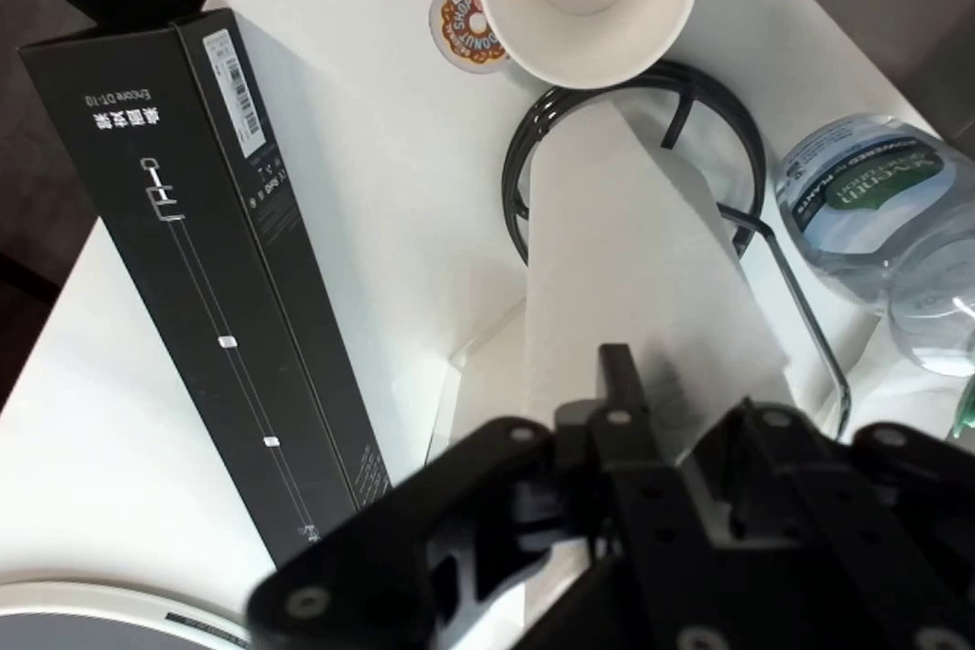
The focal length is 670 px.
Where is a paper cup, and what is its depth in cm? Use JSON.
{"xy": [586, 37], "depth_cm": 35.2}
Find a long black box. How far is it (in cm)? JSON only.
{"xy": [149, 90], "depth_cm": 35.0}
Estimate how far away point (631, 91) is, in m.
0.399
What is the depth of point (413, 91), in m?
0.414
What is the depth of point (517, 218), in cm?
44.7
